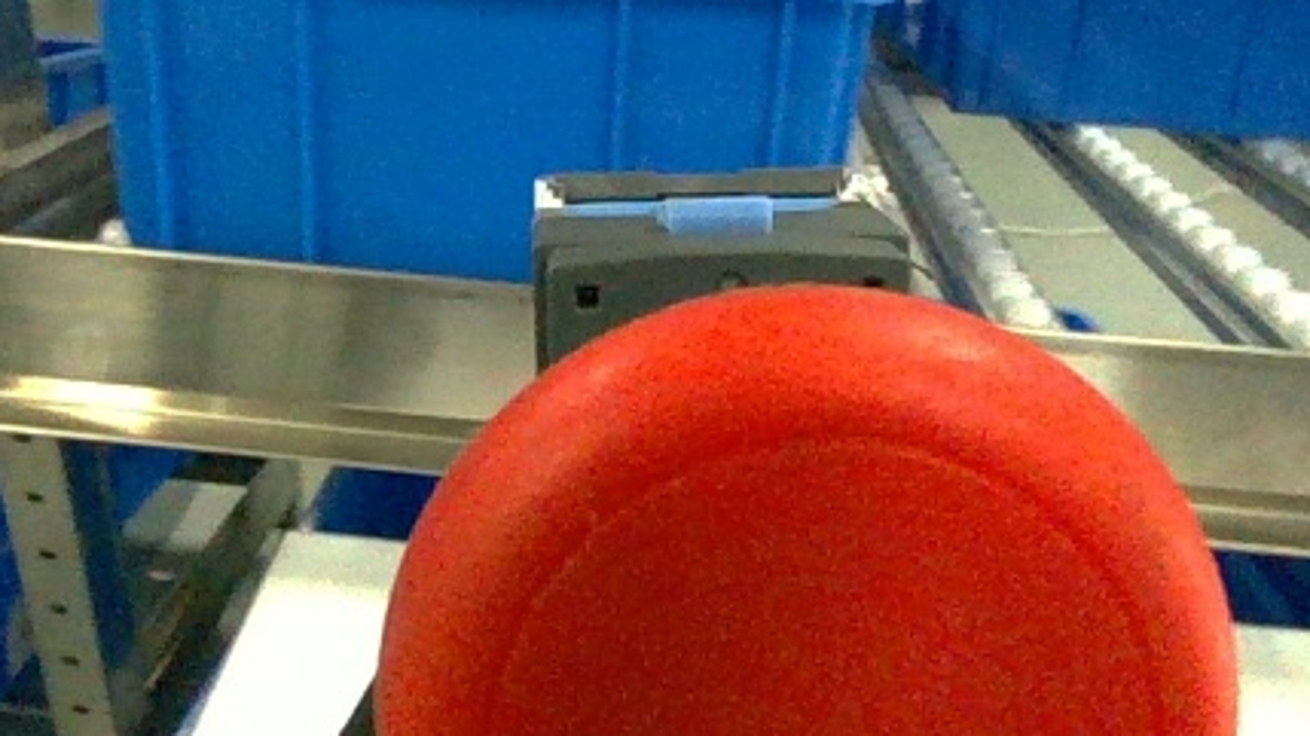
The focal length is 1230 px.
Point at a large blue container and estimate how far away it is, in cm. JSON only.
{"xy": [416, 38], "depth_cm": 50.7}
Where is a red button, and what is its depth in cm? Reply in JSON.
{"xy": [810, 603], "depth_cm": 6.5}
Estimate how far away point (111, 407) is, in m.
0.581
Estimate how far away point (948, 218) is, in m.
0.767
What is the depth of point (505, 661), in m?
0.066
